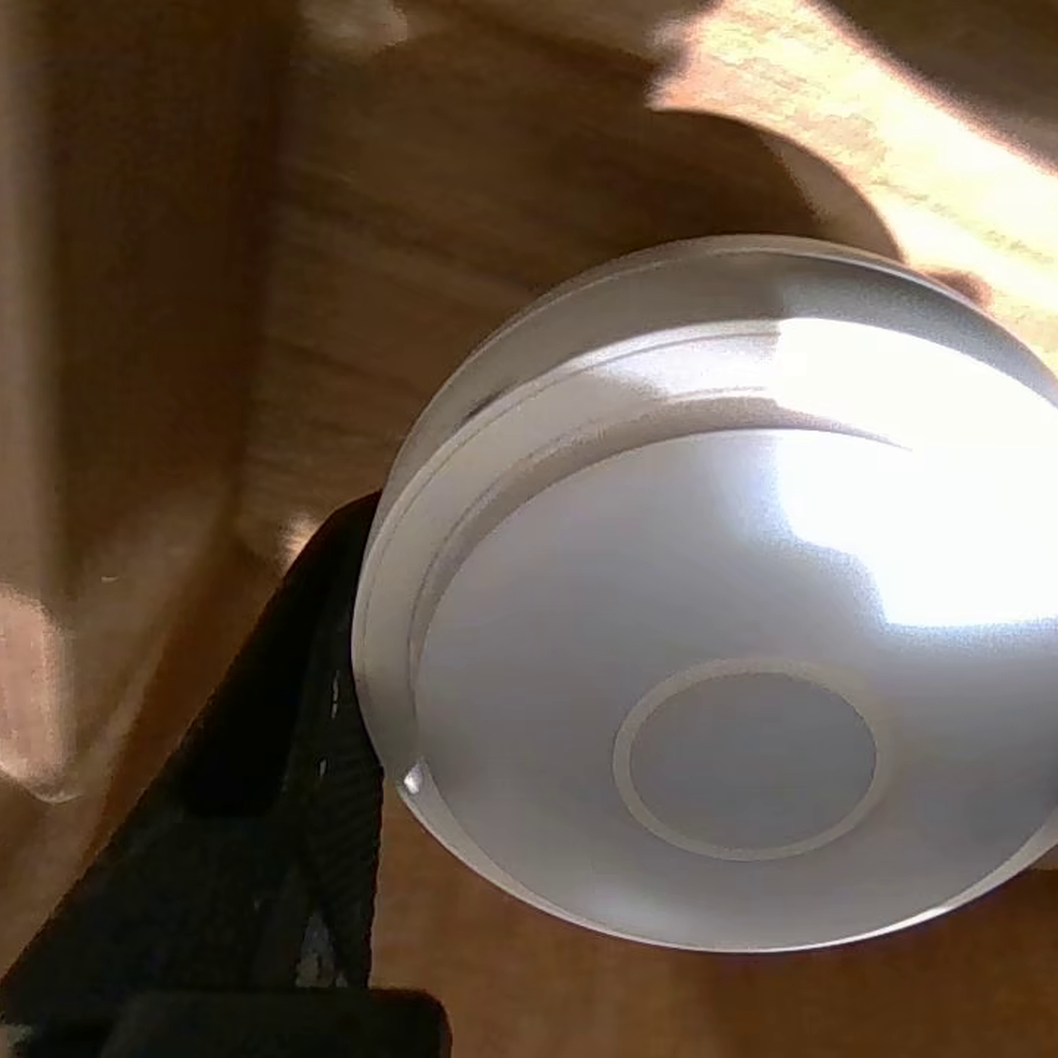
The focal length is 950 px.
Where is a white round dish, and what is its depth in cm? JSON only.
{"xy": [758, 629], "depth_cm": 7.8}
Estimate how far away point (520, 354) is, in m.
0.078
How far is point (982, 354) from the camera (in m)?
0.074
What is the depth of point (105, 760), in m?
0.147
